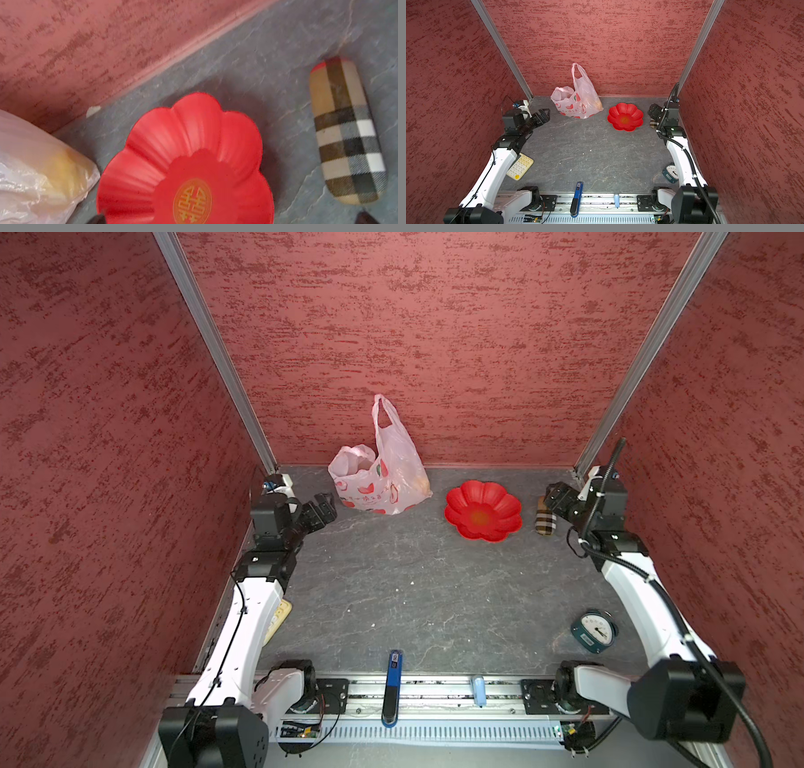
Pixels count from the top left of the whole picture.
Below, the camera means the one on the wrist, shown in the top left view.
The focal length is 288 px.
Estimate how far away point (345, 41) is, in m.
0.403
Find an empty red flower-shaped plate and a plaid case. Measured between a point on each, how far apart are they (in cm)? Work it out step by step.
Empty red flower-shaped plate: pixel (189, 156), depth ~ 43.1 cm
Plaid case: pixel (347, 130), depth ~ 31.0 cm
Gap in the image plane ~ 19.4 cm
Depth gap = 43.1 - 31.0 = 12.1 cm
Total distance = sqrt(gap in the image plane**2 + depth gap**2) = sqrt(19.4**2 + 12.1**2) = 22.9 cm
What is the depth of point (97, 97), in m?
0.588
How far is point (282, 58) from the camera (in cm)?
44.1
